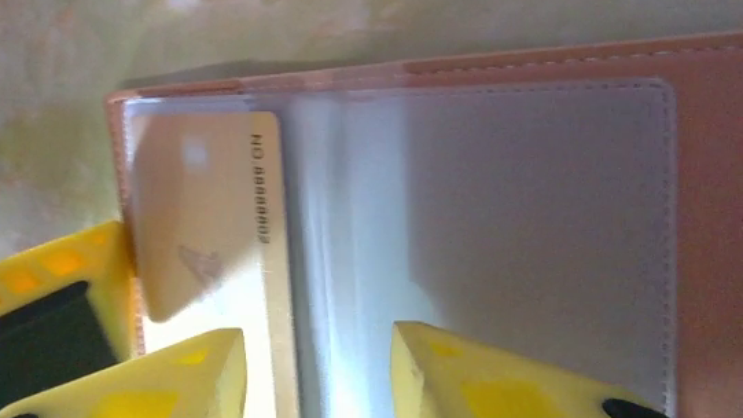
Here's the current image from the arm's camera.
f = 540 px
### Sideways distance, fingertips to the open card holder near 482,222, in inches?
Roughly 1.2 inches right for the open card holder near 482,222.

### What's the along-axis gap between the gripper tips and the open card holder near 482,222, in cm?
Close to 1.3 centimeters.

